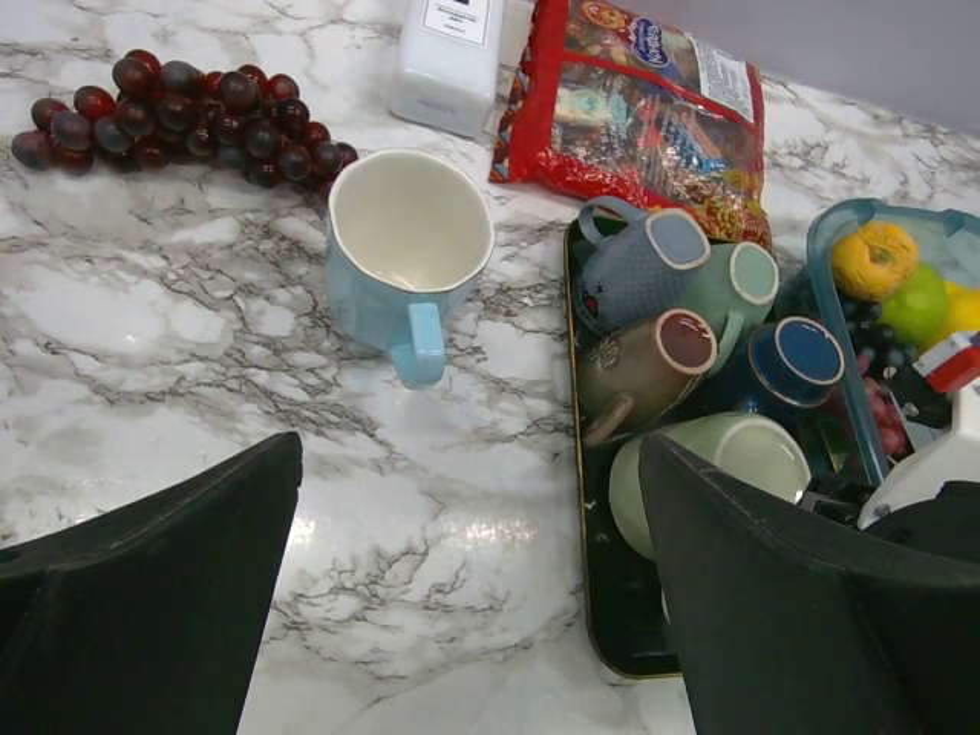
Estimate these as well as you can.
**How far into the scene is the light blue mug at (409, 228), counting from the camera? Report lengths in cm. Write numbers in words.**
thirty-three centimetres

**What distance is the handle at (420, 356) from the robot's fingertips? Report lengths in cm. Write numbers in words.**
fourteen centimetres

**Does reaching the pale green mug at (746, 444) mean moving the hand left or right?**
right

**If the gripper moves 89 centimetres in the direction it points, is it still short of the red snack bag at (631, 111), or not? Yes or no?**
no

